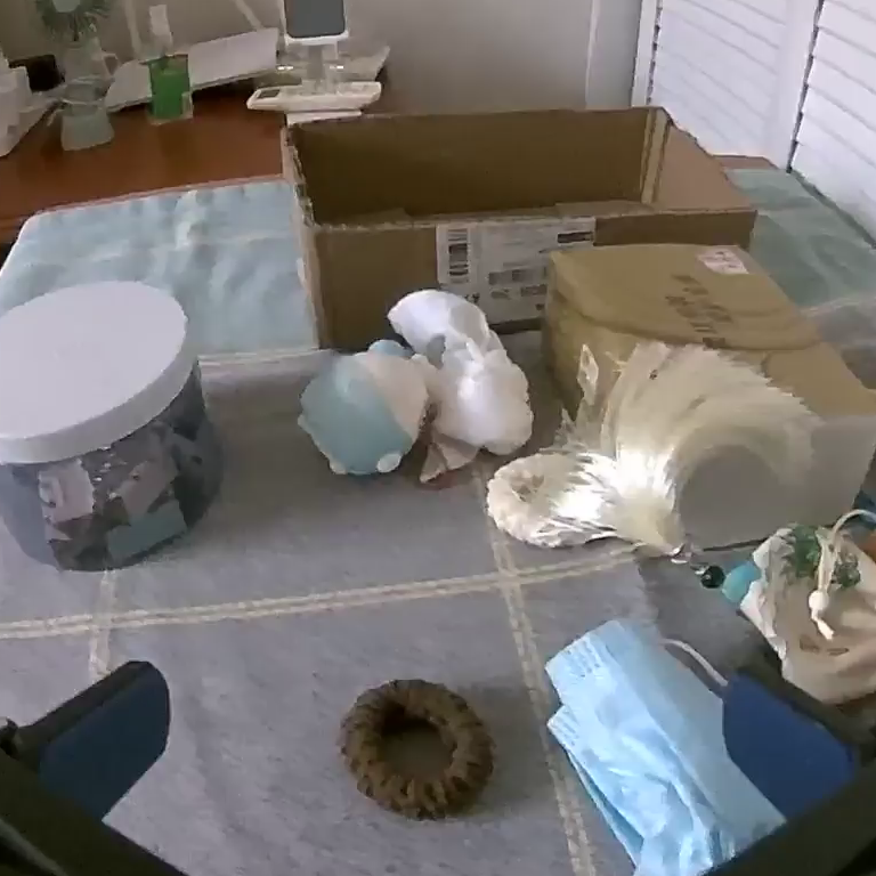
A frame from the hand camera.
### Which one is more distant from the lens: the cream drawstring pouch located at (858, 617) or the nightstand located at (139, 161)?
The nightstand.

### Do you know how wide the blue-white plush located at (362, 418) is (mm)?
Something like 49mm.

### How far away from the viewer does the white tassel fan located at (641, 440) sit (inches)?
Roughly 10.6in.

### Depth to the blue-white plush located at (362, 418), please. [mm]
About 318mm from the camera.

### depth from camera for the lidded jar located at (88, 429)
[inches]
Roughly 10.5in.

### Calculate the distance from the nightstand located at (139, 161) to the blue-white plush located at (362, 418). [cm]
It comes to 57.5cm.

